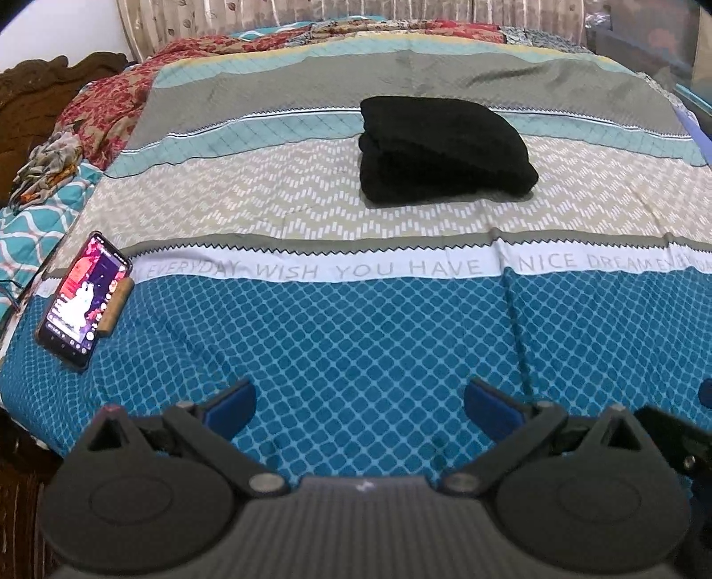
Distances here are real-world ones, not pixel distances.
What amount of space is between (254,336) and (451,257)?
0.689ft

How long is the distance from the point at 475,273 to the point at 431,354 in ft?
0.338

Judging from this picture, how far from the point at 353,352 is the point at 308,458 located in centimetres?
9.6

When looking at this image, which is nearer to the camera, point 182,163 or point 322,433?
point 322,433

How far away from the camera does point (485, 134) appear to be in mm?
370

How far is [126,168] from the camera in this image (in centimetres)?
59.8

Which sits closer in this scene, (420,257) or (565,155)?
(420,257)

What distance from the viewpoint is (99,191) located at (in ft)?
1.830

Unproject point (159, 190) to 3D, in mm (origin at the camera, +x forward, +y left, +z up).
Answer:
(519, 391, 219)

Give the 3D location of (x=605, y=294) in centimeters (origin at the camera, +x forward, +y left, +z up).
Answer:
(26.7, -24.0, 1.1)

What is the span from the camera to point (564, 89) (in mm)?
524

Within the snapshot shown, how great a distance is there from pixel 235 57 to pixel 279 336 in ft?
2.930

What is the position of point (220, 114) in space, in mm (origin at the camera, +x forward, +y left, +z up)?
(609, 325, 432)

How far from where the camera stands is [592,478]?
5.2 cm

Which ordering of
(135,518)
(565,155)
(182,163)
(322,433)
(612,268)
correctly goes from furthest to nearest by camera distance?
(182,163) → (565,155) → (612,268) → (322,433) → (135,518)

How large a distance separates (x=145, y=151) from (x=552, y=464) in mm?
886

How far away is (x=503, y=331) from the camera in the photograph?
265mm

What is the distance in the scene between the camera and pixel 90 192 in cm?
55.6

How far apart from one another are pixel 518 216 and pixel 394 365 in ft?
0.798

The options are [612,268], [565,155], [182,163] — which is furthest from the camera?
[182,163]

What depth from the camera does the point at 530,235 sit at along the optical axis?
1.088 ft

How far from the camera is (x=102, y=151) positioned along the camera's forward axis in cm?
62.2

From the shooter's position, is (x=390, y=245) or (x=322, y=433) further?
(x=390, y=245)
